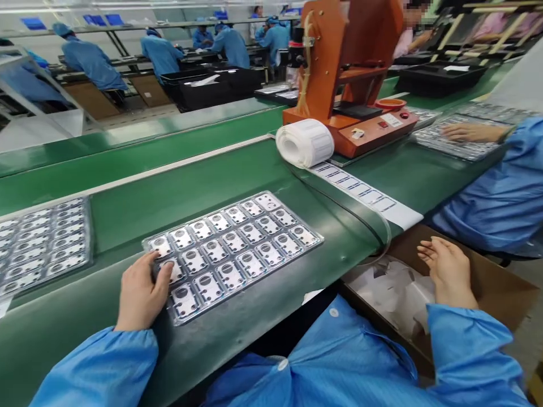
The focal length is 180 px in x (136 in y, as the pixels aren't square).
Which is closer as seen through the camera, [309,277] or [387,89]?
[309,277]

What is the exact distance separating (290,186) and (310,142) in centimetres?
16.5

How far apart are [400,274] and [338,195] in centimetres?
63.1

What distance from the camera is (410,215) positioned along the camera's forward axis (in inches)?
16.58

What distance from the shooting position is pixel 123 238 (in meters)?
0.461

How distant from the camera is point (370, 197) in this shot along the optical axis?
467 mm

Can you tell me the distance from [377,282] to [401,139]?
74.0cm

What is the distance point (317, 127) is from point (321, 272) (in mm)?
471

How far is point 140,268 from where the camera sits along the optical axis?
1.050ft

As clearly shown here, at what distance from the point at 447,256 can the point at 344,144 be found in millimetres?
439

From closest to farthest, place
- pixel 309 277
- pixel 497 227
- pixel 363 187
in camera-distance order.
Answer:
pixel 309 277
pixel 363 187
pixel 497 227

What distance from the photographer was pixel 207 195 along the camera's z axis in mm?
530

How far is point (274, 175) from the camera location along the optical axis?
56.5cm

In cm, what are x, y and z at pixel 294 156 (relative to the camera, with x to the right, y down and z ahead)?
(7.3, -19.2, 55.0)

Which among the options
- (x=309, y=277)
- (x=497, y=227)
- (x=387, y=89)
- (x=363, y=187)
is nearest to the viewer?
(x=309, y=277)

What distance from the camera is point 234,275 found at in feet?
1.127

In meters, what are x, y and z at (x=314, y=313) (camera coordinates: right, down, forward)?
(0.090, 0.303, 0.365)

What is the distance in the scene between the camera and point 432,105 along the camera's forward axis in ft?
3.667

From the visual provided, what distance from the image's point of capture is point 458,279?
0.298 meters

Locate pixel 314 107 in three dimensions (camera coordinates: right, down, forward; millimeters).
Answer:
(138, -400, 566)

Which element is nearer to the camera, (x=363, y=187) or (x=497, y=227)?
(x=363, y=187)

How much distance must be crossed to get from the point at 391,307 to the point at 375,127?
0.848m

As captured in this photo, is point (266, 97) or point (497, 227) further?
point (266, 97)
